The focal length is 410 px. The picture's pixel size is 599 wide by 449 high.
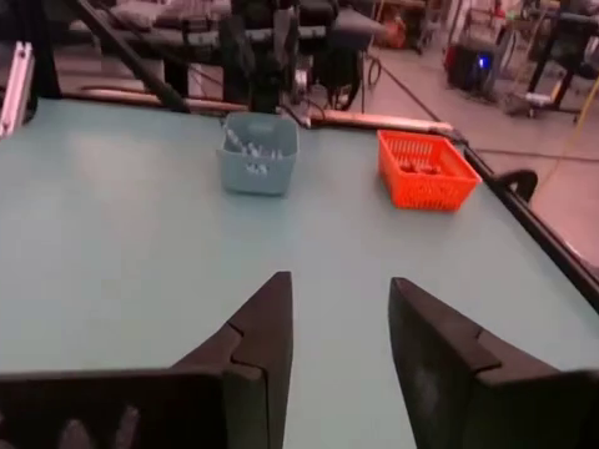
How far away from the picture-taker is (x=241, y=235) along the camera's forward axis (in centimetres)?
45.1

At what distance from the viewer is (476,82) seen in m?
3.808

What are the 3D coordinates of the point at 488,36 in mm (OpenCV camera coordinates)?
(1735, -1723, 3681)

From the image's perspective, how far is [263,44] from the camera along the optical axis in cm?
51.3

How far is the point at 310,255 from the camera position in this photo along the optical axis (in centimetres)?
43.8

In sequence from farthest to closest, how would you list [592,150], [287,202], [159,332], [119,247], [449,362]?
[592,150] > [287,202] > [119,247] > [159,332] > [449,362]

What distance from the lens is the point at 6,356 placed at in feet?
0.948

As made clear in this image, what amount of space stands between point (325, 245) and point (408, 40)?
434.6 centimetres

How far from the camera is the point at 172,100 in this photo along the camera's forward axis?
0.701m

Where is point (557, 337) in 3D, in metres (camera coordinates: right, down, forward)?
(0.241, 0.105, 0.373)

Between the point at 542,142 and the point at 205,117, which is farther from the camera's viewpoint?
the point at 542,142

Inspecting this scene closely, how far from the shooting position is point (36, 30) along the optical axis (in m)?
0.632

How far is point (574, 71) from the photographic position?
3608 millimetres

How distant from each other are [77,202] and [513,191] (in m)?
0.598

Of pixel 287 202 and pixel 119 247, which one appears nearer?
pixel 119 247

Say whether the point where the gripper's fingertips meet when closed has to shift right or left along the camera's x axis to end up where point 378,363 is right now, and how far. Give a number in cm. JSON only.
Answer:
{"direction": "right", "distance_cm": 5.3}

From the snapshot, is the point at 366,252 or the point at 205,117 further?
the point at 205,117

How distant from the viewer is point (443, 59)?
4.023 meters

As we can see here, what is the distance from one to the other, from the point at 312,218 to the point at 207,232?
0.426 feet

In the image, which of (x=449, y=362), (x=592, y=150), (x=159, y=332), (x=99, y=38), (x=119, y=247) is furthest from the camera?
(x=592, y=150)

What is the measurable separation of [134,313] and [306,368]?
15.1 cm

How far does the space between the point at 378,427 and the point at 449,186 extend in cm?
34.8

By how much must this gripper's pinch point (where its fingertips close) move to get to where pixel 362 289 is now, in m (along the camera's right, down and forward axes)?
(0.052, 0.046, 0.289)

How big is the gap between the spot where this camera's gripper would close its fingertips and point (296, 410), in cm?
20.5

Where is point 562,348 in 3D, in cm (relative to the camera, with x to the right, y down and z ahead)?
(23.8, 11.2, 36.1)

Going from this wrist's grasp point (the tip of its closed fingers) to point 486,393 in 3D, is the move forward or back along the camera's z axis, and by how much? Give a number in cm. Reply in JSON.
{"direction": "back", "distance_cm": 4.9}

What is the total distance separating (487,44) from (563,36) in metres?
0.622
